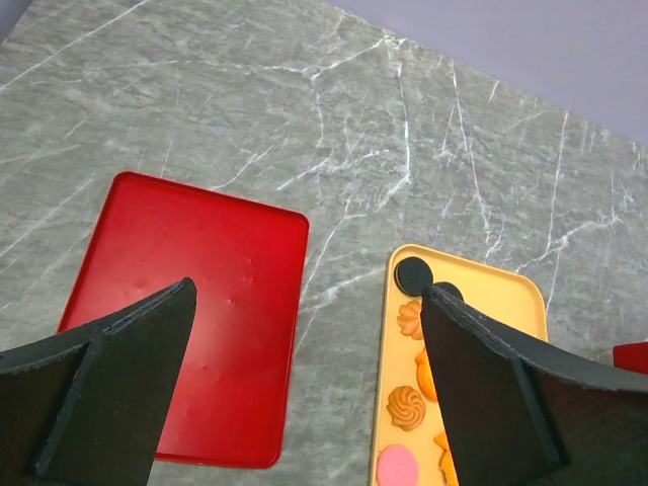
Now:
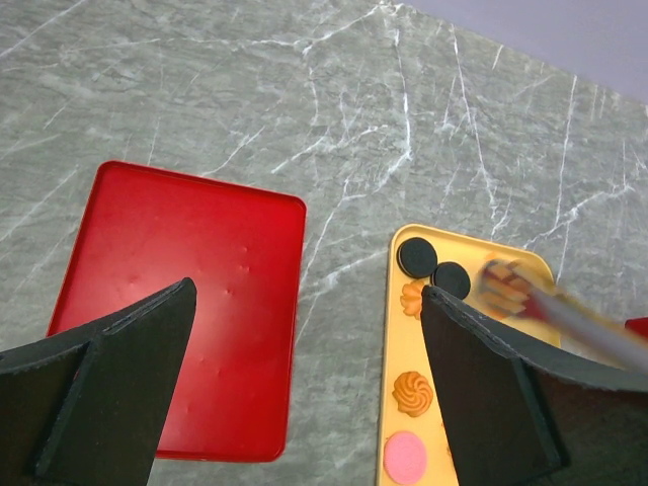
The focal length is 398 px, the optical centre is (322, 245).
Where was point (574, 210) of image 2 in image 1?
[565, 237]
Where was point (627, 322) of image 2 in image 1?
[615, 348]
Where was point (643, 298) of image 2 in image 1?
[630, 325]
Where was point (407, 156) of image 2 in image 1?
[406, 180]
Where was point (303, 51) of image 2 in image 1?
[311, 77]
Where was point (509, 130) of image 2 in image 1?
[504, 159]
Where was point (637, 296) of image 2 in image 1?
[625, 323]
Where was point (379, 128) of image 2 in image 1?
[380, 152]
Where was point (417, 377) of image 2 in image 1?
[411, 391]
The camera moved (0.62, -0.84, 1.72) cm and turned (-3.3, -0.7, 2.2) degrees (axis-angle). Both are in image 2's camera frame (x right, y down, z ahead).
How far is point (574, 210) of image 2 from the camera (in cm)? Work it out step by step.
Same point in image 1: (565, 237)
Lens distortion: small
Without the rotation = (565, 237) rotated by (3.3, 0.7, -2.2) degrees = (572, 204)
Parallax in y = 204 - 210 = -6 px, too small to triangulate
Depth: about 55.2 cm
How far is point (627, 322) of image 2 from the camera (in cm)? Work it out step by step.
Same point in image 1: (615, 348)
Lens distortion: small
Without the rotation = (615, 348) rotated by (3.3, 0.7, -2.2) degrees = (622, 313)
Parallax in y = 313 - 322 = -9 px, too small to triangulate
Depth: about 51.2 cm
